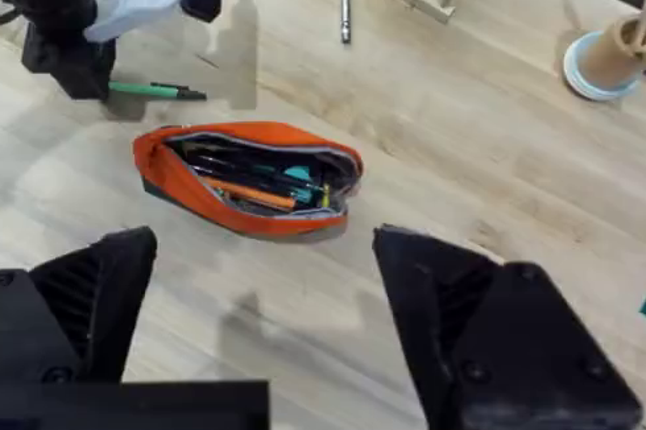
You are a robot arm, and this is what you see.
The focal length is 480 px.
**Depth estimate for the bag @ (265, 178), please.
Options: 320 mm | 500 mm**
500 mm

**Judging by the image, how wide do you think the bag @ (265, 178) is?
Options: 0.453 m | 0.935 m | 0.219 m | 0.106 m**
0.106 m

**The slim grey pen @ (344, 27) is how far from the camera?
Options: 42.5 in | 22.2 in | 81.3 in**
22.2 in

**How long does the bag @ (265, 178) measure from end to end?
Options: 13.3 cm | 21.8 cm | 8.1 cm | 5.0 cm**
21.8 cm

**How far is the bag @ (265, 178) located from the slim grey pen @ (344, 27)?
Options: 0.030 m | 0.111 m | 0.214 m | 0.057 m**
0.214 m

